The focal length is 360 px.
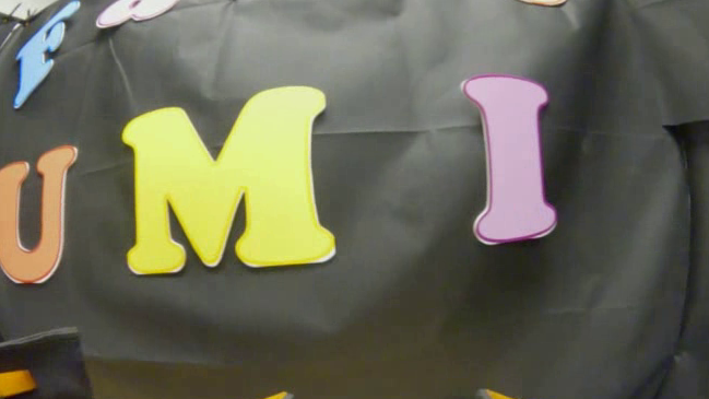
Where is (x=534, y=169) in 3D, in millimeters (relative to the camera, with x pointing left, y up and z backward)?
(-282, 63, -502)

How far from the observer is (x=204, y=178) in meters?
0.531

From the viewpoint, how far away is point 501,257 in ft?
1.671

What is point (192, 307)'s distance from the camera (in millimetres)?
517

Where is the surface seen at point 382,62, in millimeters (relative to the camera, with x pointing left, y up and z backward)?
(-42, 262, -545)

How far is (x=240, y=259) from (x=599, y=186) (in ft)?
2.047

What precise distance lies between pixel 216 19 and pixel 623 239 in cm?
89.5

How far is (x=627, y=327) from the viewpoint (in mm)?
475

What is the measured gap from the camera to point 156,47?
54.8cm

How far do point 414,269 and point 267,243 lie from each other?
9.09 inches

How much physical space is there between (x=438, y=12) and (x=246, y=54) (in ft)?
1.149

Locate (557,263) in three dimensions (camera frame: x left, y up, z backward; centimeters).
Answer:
(-34.2, -11.2, -50.7)

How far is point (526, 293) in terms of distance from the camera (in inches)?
20.02

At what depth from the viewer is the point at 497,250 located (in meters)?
0.509

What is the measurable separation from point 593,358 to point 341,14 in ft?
2.837

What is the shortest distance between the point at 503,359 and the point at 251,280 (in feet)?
1.487

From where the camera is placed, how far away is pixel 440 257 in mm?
512

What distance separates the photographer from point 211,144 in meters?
0.534
